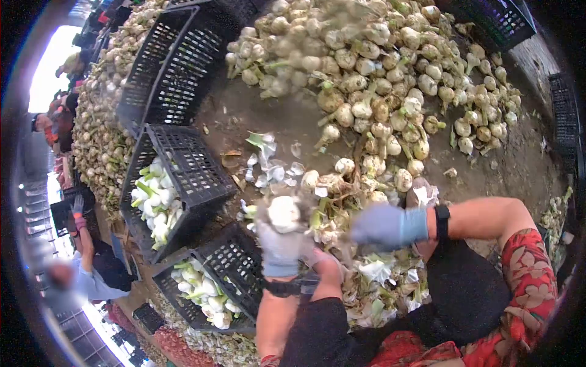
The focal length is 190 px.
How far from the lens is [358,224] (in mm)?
308

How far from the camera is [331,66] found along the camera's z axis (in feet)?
1.322

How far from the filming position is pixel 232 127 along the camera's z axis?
22.50 inches

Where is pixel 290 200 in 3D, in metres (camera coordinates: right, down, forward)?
(-0.020, 0.035, 0.331)

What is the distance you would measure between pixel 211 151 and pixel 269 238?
1.426ft

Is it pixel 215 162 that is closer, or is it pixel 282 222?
pixel 282 222

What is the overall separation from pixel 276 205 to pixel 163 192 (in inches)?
15.18

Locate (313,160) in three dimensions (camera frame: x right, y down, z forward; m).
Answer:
(0.032, -0.056, 0.536)

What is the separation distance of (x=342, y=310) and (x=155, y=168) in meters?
0.656

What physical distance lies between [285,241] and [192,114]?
22.69 inches

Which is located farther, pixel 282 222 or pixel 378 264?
pixel 378 264

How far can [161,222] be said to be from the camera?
0.450m

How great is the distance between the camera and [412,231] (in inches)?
10.35

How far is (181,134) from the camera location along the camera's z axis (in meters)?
0.504

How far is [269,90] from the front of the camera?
492 millimetres

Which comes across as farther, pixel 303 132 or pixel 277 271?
pixel 303 132

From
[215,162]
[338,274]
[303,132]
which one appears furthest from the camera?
[215,162]

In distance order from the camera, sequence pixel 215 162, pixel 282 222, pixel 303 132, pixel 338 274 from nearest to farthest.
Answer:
pixel 282 222
pixel 338 274
pixel 303 132
pixel 215 162

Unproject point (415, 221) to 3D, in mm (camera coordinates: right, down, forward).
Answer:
(190, 67, 268)

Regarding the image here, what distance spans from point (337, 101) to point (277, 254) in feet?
1.243

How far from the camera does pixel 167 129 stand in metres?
0.448

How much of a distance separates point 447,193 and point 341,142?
37.7cm

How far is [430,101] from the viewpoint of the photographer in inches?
16.51
